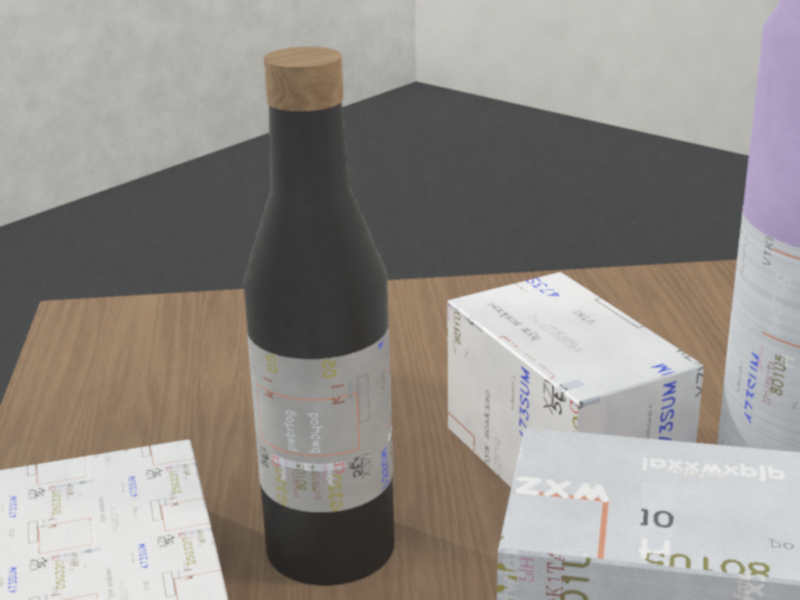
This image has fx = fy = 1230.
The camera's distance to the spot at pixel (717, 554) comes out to 0.30 m.
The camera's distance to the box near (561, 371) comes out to 0.56 m.
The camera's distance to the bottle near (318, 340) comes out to 0.49 m.
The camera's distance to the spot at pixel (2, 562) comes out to 0.50 m.
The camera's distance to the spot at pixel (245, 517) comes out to 0.59 m.
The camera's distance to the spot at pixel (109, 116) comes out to 3.03 m.
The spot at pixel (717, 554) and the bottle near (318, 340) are 0.23 m apart.
